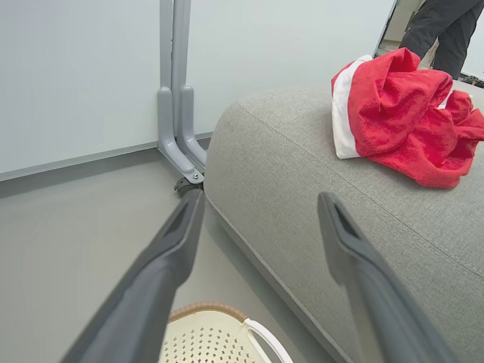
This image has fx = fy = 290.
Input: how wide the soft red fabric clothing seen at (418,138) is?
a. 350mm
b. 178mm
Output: b
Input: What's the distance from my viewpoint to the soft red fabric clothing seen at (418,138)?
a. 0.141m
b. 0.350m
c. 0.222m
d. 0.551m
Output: b
